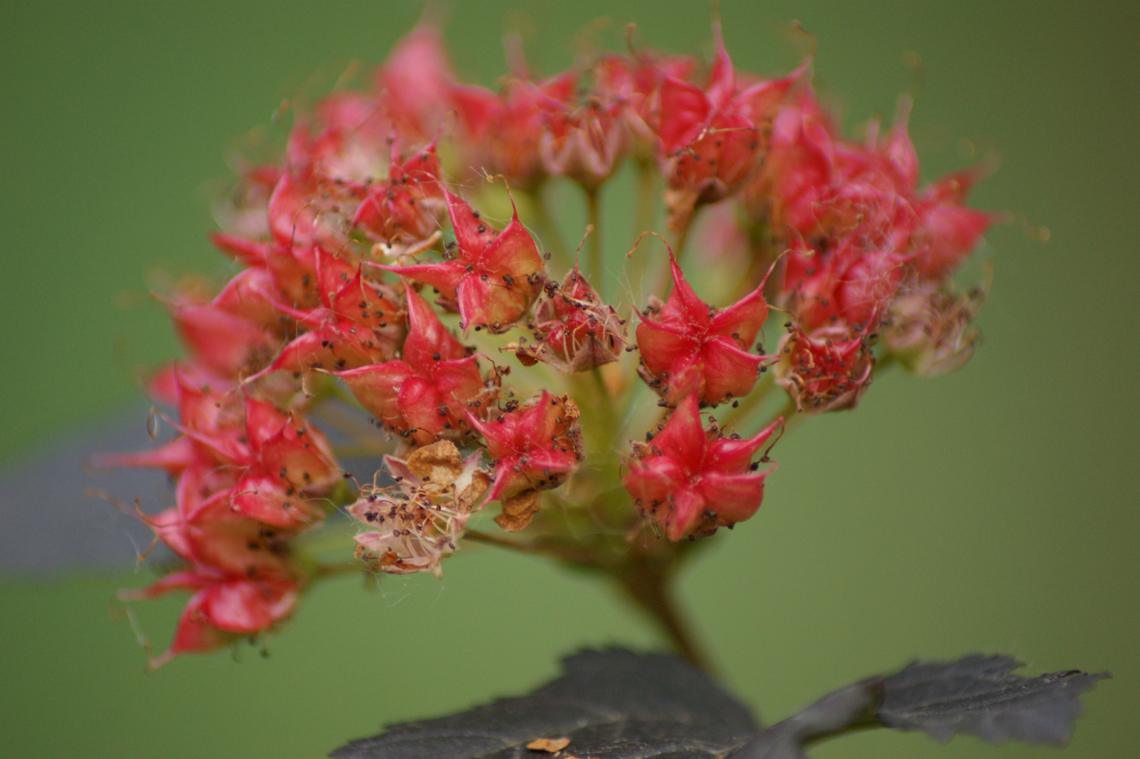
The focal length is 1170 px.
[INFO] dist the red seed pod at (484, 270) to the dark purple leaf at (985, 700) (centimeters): 3
